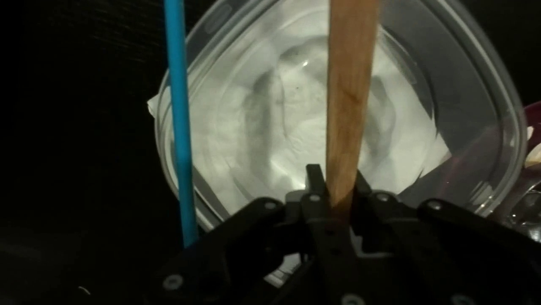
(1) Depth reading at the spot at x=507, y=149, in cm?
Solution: ~15.2 centimeters.
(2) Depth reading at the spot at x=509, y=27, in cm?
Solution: ~21.2 centimeters.
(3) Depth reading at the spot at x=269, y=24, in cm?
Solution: ~20.8 centimeters.
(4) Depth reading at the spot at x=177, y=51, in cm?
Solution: ~11.7 centimeters.
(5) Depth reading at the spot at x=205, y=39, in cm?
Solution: ~14.1 centimeters.
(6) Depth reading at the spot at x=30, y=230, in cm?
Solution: ~26.0 centimeters.
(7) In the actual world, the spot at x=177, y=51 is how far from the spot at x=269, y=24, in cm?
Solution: ~10.8 centimeters.
